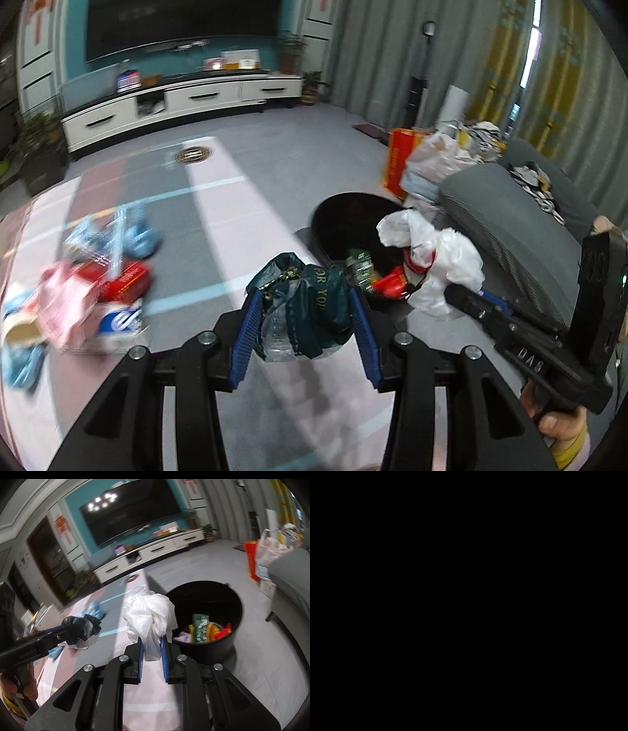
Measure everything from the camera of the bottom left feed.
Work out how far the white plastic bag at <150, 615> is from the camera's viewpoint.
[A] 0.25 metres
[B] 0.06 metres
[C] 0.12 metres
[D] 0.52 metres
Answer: C
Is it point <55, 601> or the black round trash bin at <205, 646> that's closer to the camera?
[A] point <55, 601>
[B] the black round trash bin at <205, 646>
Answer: B
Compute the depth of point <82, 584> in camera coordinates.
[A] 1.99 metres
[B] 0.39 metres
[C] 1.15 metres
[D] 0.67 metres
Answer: A
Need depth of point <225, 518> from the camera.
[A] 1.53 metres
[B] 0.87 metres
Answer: A
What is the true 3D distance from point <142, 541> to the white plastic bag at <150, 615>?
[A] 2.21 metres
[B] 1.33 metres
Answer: A
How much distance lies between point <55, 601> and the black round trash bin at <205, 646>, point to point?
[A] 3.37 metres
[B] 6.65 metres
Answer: A
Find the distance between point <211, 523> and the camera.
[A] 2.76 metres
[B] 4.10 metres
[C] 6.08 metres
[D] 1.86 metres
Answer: D
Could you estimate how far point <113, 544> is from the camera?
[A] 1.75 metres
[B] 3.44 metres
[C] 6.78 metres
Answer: A
